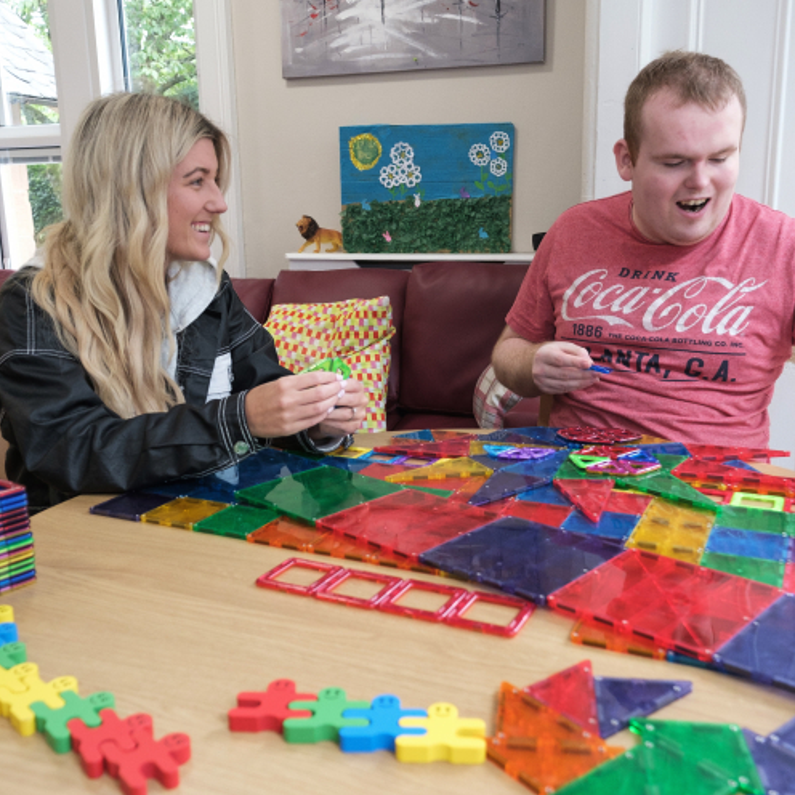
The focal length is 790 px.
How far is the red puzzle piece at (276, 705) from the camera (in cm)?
60.0
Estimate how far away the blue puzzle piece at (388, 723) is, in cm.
57.3
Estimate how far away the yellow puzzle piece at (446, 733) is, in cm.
56.1
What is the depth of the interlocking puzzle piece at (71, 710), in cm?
59.9
